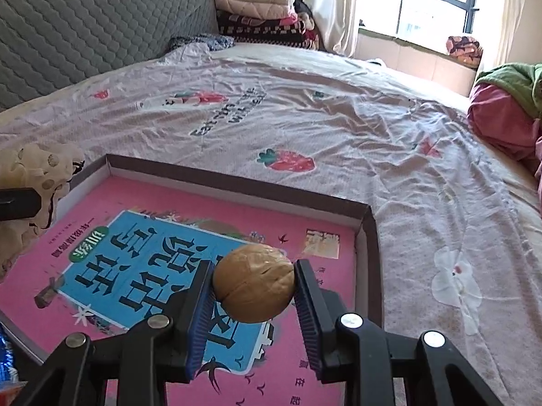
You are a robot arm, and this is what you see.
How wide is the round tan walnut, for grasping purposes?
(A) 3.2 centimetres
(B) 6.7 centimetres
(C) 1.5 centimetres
A
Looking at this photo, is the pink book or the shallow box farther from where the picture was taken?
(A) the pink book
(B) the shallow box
B
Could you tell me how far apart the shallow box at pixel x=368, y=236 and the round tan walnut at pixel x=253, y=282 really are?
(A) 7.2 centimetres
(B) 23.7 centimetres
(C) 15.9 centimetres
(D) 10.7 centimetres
C
